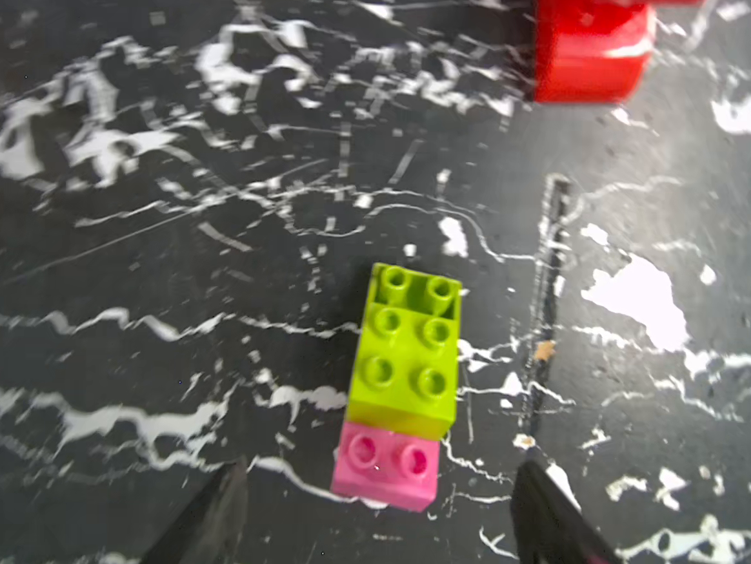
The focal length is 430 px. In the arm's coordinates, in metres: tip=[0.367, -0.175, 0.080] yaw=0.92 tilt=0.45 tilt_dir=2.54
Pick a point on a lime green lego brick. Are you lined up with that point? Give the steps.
Lime green lego brick: at (402, 388)
Spot straight below the gripper: (384, 422)
Offset right in the image ≈ 0.006 m
Offset up in the image ≈ 0.009 m
Image right, in the arm's axes = (cos(yaw), sin(yaw)) = (cos(0.92), sin(0.92)) = (0.606, 0.796)
Image up, in the arm's axes = (-sin(yaw), cos(yaw)) = (-0.796, 0.606)
Move = offset right × image right + offset up × image up = 0.006 × (0.606, 0.796) + 0.009 × (-0.796, 0.606) = (-0.004, 0.010) m
Goal = tip + move = (0.367, -0.175) + (-0.004, 0.010) = (0.363, -0.165) m
Distance to move = √((-0.004)² + 0.010²) = 0.011 m
Lined up (within 0.02 m)? 0.011 < 0.02, so yes
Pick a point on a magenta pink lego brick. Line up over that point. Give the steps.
Magenta pink lego brick: at (385, 464)
Spot straight below the gripper: (384, 422)
Offset right in the image ≈ 0.000 m
Offset up in the image ≈ -0.014 m
Image right, in the arm's axes = (cos(yaw), sin(yaw)) = (cos(0.92), sin(0.92)) = (0.606, 0.796)
Image up, in the arm's axes = (-sin(yaw), cos(yaw)) = (-0.796, 0.606)
Move = offset right × image right + offset up × image up = 0.000 × (0.606, 0.796) + (-0.014) × (-0.796, 0.606) = (0.011, -0.008) m
Goal = tip + move = (0.367, -0.175) + (0.011, -0.008) = (0.378, -0.183) m
Distance to move = √(0.011² + (-0.008)²) = 0.014 m
Lined up before the move (within 0.02 m)? 0.014 < 0.02, so yes
